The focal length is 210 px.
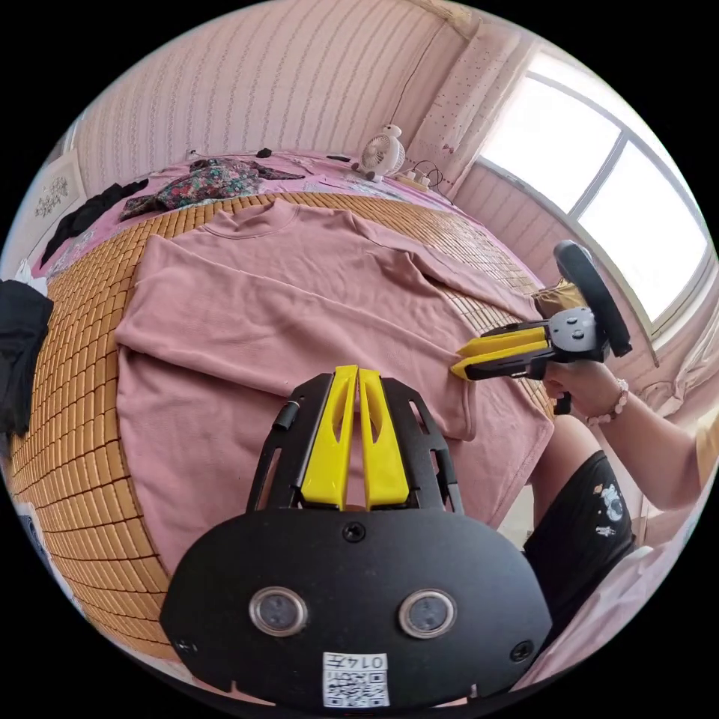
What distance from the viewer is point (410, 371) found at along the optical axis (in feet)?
0.894

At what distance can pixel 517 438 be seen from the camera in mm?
275

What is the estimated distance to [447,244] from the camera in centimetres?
60.8

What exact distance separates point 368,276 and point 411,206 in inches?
25.89

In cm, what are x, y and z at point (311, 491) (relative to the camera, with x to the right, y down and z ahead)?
(-1.7, 4.1, 6.1)

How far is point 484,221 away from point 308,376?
1989 mm

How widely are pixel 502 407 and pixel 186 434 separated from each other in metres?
0.431

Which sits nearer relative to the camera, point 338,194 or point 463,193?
point 338,194

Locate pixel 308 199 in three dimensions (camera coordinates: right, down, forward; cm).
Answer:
(-16.4, -50.8, 51.2)

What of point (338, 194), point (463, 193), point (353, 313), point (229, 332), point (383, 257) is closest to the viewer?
point (229, 332)

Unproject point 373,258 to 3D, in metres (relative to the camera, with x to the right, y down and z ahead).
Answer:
(0.022, -0.220, 0.399)

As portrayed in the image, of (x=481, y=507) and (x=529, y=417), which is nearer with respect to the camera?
(x=481, y=507)

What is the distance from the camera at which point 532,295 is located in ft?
1.913

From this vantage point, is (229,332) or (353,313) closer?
(229,332)

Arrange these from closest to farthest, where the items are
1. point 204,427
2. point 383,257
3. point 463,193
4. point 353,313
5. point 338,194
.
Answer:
point 204,427, point 353,313, point 383,257, point 338,194, point 463,193

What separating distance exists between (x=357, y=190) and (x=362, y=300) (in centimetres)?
69.8

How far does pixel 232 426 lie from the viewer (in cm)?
18.4

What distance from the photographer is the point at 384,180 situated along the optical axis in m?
0.914

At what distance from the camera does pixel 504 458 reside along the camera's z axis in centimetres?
24.9

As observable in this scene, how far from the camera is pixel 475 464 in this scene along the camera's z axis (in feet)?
0.751

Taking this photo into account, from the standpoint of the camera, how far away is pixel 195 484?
14.4 centimetres

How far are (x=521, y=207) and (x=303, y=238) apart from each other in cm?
180.8

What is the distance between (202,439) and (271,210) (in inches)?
17.39
